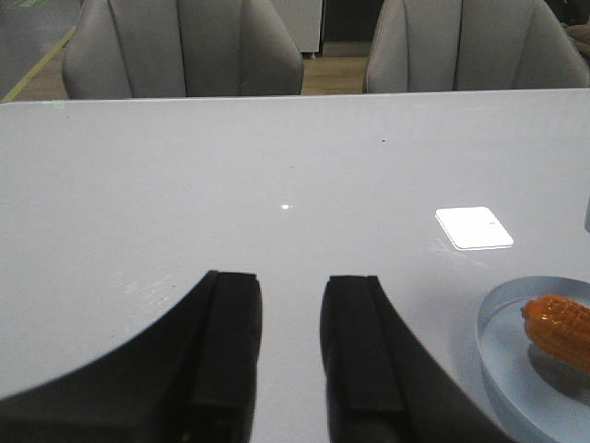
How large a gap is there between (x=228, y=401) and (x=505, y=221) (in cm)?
53.3

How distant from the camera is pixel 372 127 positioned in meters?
0.735

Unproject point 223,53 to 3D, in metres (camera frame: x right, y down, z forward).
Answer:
(-0.164, -0.332, 1.026)

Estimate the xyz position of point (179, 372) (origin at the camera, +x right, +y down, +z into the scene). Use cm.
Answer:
(-1.9, 2.8, 7.4)

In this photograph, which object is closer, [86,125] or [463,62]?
[86,125]

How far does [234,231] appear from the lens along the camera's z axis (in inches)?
20.12

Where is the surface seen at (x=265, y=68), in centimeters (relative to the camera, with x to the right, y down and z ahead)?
(-6.8, -29.3, 100.4)

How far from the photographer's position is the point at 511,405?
0.337 meters

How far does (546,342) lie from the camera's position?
0.360 metres

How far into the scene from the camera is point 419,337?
39.8 centimetres

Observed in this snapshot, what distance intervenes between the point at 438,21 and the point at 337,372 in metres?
1.047

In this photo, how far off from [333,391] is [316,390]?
0.953ft

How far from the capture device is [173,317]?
0.298ft

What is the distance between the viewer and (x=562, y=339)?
0.354 m

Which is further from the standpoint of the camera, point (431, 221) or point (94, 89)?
point (94, 89)

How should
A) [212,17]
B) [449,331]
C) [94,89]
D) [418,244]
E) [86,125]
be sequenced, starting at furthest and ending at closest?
1. [212,17]
2. [94,89]
3. [86,125]
4. [418,244]
5. [449,331]

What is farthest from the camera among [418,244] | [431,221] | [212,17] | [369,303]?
[212,17]

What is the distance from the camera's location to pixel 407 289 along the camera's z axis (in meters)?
0.444

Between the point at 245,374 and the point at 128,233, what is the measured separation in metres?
0.455

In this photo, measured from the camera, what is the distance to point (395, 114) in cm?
78.1

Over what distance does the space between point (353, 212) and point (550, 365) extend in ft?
0.824

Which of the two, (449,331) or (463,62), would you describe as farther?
(463,62)

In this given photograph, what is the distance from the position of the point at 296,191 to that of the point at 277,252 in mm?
121
